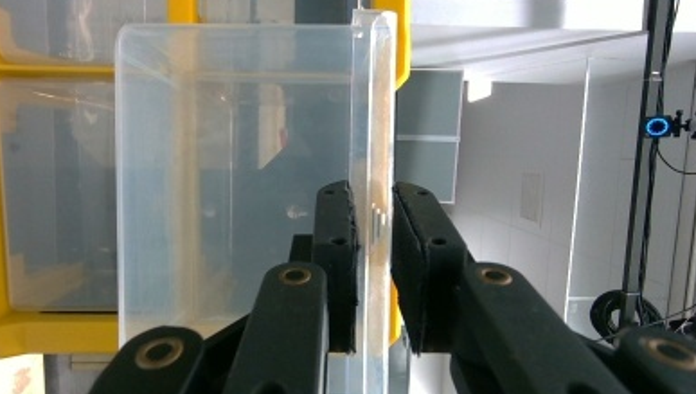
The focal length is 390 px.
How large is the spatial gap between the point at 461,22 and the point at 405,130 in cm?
76.2

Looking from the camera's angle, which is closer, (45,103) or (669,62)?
(45,103)

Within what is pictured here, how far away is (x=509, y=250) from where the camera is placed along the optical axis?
8.421 feet

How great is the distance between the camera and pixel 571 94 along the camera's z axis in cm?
205.7

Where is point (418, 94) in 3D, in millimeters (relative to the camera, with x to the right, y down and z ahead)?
(378, -555, 2115)

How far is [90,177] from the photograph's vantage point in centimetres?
18.7

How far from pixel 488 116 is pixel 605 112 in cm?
79.0

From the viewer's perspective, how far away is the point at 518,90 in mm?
2368

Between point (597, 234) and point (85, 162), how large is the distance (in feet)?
7.55

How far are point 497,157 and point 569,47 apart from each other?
1.03m

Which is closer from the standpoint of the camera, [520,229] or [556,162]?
[556,162]

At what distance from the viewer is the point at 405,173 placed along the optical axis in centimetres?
213.9

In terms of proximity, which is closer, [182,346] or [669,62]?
[182,346]

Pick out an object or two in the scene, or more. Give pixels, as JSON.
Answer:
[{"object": "transparent drawer", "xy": [236, 182]}]

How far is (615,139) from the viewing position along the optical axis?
1883 mm

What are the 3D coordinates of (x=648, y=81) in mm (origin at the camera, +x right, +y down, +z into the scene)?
(1072, -412, 1405)

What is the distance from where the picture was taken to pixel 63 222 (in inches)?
7.39

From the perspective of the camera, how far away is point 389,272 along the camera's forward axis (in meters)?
0.09
